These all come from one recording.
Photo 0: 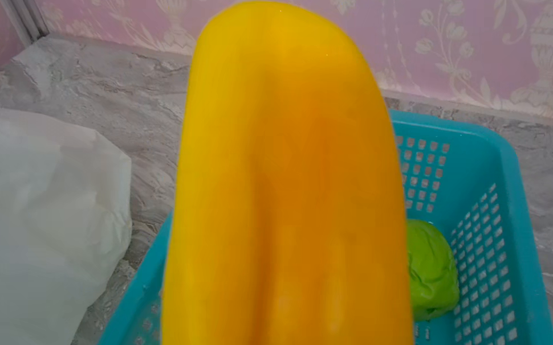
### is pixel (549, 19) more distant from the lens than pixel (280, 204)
Yes.

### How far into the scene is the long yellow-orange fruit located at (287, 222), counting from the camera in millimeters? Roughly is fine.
62 mm.

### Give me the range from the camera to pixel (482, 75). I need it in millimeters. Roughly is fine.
509 mm.

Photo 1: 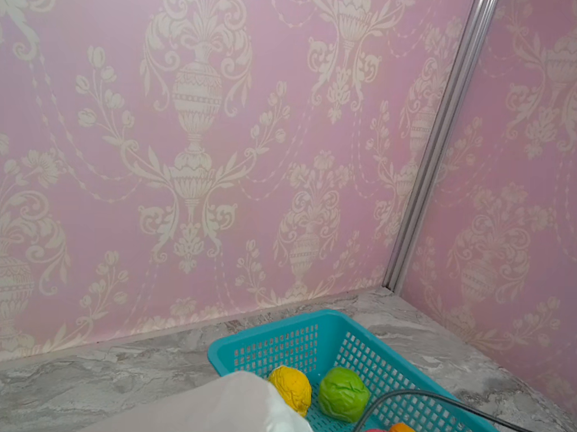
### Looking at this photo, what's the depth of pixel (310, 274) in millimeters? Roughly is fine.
883 mm.

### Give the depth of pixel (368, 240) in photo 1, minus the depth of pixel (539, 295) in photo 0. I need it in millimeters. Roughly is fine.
720 mm.

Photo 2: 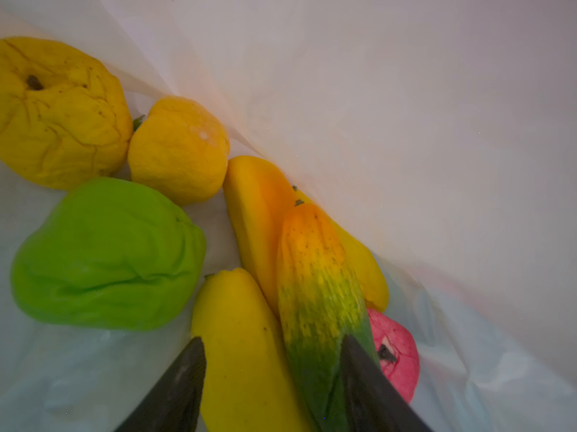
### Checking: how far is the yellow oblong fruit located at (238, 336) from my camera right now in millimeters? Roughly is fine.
125 mm.

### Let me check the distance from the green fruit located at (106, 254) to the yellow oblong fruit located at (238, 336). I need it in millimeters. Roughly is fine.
72 mm.

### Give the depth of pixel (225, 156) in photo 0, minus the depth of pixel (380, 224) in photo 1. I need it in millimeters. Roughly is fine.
-905 mm.

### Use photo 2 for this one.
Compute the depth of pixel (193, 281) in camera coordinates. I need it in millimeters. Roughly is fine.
123 mm.

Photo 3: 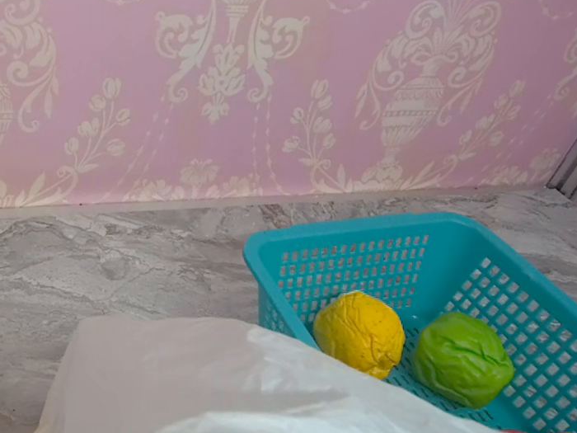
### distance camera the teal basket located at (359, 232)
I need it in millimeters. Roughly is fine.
575 mm.

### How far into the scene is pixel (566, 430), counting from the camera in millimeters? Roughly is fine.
565 mm.

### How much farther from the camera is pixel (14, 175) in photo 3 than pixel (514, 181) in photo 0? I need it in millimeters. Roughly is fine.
295 mm.

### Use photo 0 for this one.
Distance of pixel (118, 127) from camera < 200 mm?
No.

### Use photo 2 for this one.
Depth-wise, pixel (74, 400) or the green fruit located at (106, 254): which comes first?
The green fruit located at (106, 254).

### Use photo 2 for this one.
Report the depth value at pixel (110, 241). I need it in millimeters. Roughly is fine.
97 mm.

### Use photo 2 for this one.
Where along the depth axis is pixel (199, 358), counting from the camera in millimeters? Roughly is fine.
87 mm.

